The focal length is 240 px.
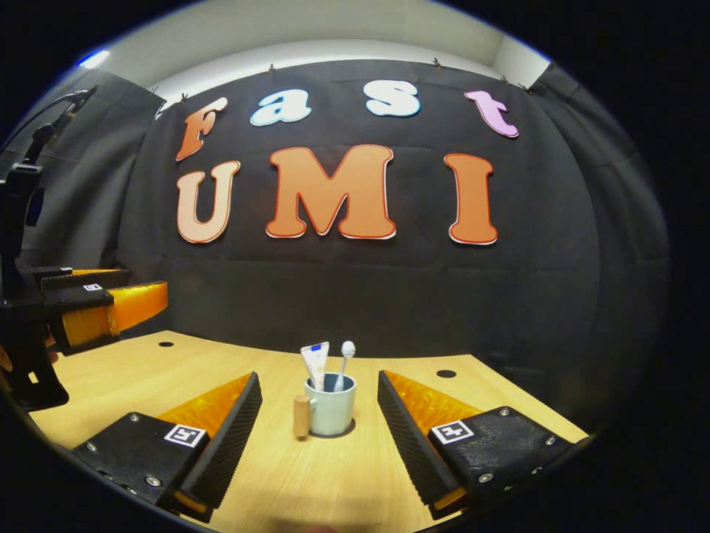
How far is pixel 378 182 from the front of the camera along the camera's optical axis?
1.989ft

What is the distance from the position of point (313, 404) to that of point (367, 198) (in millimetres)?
548

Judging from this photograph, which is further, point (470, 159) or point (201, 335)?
point (201, 335)

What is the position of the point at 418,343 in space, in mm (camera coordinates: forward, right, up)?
(640, 193, -250)

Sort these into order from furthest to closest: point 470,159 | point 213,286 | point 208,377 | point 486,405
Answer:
point 213,286 > point 470,159 > point 208,377 > point 486,405

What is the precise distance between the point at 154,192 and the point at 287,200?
1.895 feet

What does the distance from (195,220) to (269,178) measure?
0.30m

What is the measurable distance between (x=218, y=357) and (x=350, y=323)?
1.294ft

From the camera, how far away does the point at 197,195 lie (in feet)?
2.10

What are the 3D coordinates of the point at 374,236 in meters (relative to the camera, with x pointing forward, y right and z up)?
(0.620, 0.053, 0.089)

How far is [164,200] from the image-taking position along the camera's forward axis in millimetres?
640

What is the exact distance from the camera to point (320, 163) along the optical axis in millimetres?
611

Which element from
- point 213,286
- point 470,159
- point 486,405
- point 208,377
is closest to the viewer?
point 486,405

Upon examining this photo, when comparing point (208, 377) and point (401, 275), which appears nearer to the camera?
point (208, 377)

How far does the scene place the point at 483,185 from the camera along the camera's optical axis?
1.943 ft

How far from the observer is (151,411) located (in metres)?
0.21

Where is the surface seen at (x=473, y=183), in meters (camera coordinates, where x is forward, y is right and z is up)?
(0.594, 0.356, 0.269)

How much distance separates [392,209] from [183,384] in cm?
70.0

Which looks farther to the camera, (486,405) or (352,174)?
(352,174)

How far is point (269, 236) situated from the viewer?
637mm

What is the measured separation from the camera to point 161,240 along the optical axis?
64.9 centimetres

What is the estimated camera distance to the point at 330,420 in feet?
0.91

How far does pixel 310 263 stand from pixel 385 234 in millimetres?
221
